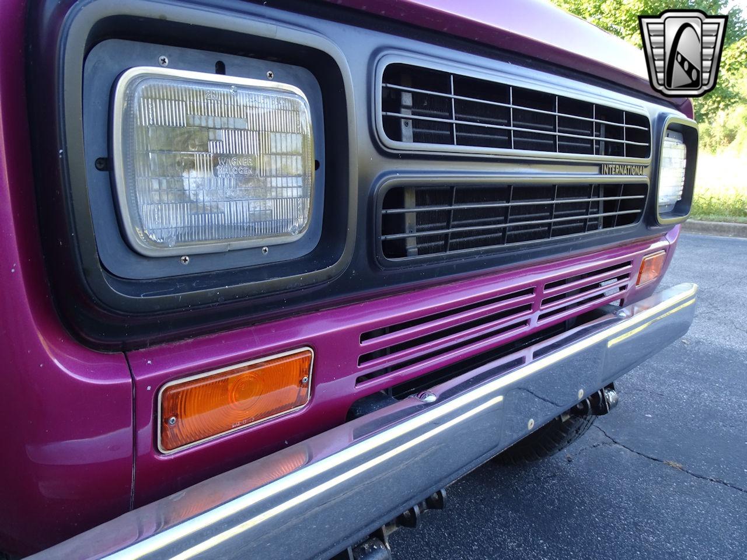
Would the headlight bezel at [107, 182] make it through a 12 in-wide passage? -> Yes.
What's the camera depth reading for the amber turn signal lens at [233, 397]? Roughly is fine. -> 27 in.
